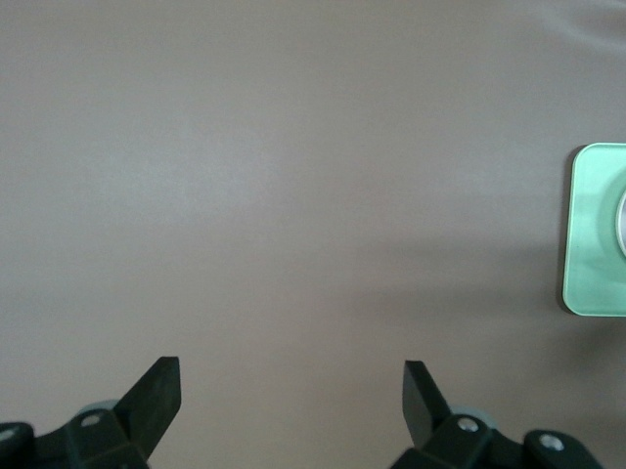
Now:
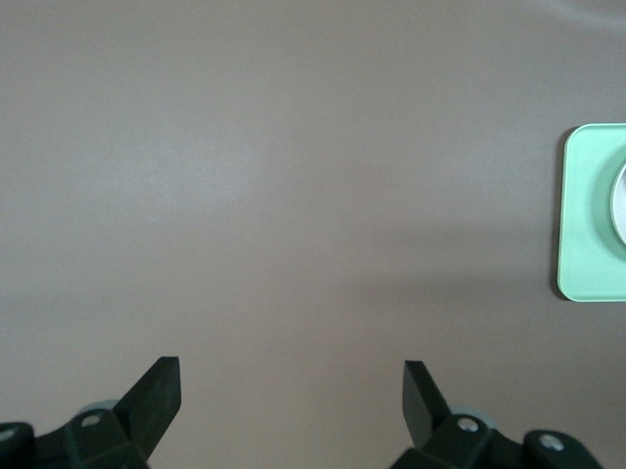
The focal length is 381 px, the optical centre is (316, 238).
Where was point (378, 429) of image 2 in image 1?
[382, 437]
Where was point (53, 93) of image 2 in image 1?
[77, 94]
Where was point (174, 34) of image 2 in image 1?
[198, 42]
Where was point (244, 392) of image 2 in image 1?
[251, 396]
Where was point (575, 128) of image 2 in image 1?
[583, 146]
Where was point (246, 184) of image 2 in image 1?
[262, 189]
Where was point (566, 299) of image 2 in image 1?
[572, 313]
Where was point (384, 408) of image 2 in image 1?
[390, 416]
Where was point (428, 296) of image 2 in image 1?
[437, 306]
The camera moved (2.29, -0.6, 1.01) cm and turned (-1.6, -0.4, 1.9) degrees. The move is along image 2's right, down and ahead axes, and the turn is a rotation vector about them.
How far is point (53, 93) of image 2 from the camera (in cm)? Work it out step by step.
Same point in image 1: (77, 94)
Lens distortion: small
Corrected for the turn = (77, 94) rotated by (1.6, 0.4, -1.9) degrees = (73, 90)
Shift in x = 73 - 53 = 20 px
Pixels from centre = 73 - 316 = -243 px
Depth = (focal length * move right - pixels from centre * move ahead) / shift = (381 * 2.29 - (-243) * 1.01) / 20 = (872.49 - (-245.43)) / 20 = 1117.92 / 20 = 55.9 cm
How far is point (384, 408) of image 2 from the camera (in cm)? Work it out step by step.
Same point in image 1: (390, 416)
Lens distortion: small
Corrected for the turn = (390, 416) rotated by (1.6, 0.4, -1.9) degrees = (397, 401)
Shift in x = 397 - 384 = 13 px
Pixels from centre = 397 - 316 = 81 px
Depth = (focal length * move right - pixels from centre * move ahead) / shift = (381 * 2.29 - 81 * 1.01) / 13 = (872.49 - 81.81) / 13 = 790.68 / 13 = 60.8 cm
